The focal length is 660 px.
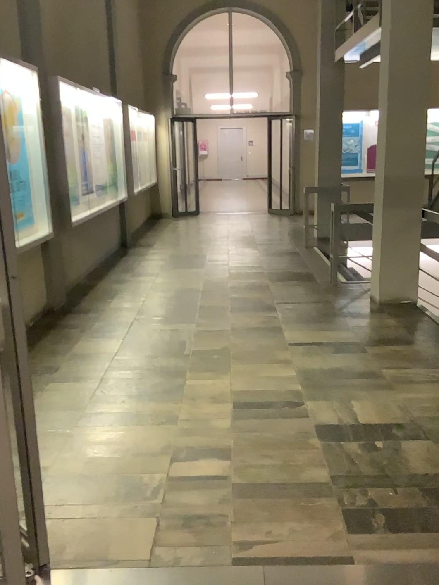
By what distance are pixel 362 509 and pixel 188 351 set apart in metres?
2.41

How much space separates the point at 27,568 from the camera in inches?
90.7

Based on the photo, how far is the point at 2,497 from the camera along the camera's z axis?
2.12 m

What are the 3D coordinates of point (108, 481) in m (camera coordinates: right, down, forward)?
(-0.51, 0.87, 3.01)

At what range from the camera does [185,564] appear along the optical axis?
7.79 feet

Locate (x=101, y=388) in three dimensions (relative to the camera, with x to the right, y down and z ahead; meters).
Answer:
(-0.76, 0.62, 4.23)

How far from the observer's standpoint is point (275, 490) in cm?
290

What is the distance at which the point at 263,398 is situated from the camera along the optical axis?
13.1ft

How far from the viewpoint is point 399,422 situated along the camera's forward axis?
359 centimetres

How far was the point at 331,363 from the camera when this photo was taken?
15.1 ft

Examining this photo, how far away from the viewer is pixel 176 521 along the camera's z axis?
8.75ft

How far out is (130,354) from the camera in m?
4.90

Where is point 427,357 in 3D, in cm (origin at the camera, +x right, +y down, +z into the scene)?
(149, 47, 469)
